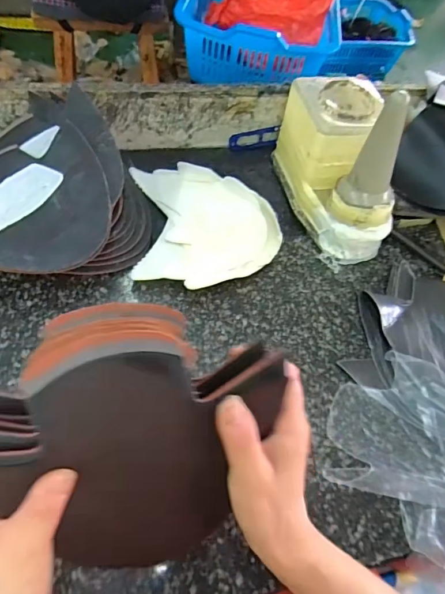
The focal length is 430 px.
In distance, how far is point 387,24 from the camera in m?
2.203

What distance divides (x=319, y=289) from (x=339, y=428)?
157mm

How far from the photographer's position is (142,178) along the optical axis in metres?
0.570

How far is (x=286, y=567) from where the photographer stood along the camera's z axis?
0.279m

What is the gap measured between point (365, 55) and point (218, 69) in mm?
1358

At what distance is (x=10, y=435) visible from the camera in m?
0.238

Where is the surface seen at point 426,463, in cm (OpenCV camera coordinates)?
(19.6, 16.0, 41.6)

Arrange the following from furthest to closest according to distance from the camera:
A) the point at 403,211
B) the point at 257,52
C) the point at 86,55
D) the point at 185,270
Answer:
the point at 86,55 → the point at 257,52 → the point at 403,211 → the point at 185,270

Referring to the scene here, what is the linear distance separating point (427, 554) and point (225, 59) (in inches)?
43.16

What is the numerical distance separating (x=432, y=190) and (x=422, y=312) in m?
0.163

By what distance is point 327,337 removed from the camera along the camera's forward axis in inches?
18.53

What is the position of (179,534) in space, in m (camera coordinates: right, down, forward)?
(-0.030, 0.165, 0.303)

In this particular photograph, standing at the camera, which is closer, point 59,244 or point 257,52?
point 59,244

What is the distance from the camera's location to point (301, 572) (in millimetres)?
279

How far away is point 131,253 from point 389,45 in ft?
7.223

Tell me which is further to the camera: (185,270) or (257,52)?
(257,52)

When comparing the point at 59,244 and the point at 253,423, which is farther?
the point at 59,244

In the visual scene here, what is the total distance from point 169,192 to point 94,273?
0.152 metres

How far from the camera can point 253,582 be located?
1.161ft

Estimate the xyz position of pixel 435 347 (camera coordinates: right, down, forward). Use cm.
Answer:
(22.5, 5.3, 45.8)

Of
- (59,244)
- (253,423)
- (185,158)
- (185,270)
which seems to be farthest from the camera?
(185,158)

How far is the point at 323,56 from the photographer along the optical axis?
1.075 metres

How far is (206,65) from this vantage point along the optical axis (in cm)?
111.4
